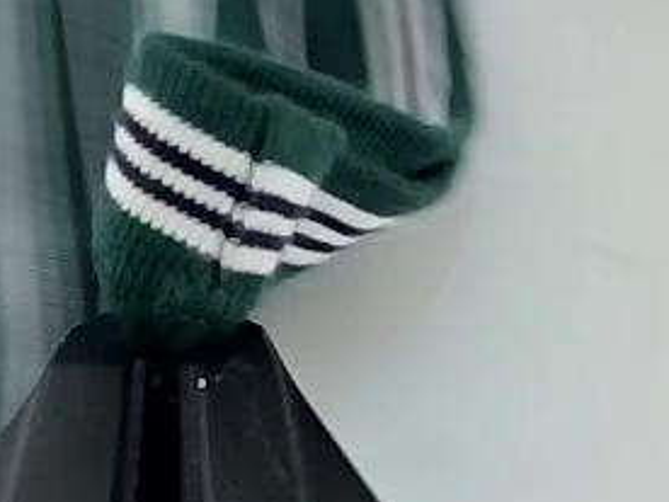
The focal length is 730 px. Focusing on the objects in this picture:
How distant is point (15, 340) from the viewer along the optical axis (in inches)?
4.48

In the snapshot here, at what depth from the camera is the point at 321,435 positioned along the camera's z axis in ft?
0.216

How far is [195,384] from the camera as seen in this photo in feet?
0.223

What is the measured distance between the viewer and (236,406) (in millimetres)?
67

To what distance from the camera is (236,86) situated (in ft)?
0.244

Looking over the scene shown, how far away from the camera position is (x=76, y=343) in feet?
0.238

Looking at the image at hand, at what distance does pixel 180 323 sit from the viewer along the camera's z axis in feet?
0.248

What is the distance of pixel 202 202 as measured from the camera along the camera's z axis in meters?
0.075
